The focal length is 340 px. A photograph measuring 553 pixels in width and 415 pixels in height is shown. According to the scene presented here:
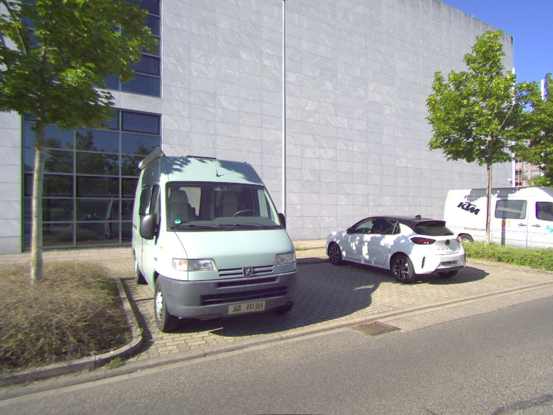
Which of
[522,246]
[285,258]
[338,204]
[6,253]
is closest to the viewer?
[285,258]

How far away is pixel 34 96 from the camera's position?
519 cm

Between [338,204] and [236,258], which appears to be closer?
[236,258]

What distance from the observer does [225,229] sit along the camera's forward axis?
4632 mm

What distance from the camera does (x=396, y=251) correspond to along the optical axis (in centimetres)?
787

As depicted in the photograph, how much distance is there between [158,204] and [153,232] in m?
0.37

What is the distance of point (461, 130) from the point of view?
1118 centimetres

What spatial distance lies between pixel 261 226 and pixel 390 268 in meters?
4.22

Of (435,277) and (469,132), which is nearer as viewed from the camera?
(435,277)

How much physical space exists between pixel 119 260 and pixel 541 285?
10.5 meters

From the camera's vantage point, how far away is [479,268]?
29.4 ft

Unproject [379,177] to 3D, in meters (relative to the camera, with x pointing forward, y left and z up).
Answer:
(20.37, -6.27, 1.75)

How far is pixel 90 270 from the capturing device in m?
6.40

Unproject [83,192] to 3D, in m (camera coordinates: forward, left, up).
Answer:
(13.22, 7.27, 0.55)

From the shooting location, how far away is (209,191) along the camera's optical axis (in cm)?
629

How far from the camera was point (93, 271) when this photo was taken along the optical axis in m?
6.54

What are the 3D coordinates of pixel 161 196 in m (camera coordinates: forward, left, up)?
(4.91, 1.62, 0.15)

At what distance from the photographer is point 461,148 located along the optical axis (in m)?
11.5

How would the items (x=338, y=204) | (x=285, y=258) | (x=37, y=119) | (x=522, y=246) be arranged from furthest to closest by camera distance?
(x=338, y=204) → (x=522, y=246) → (x=37, y=119) → (x=285, y=258)

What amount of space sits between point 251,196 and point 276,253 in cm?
187

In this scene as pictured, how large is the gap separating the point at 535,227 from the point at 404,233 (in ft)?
21.5

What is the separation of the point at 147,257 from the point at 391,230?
5459 millimetres

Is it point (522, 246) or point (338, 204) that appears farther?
point (338, 204)
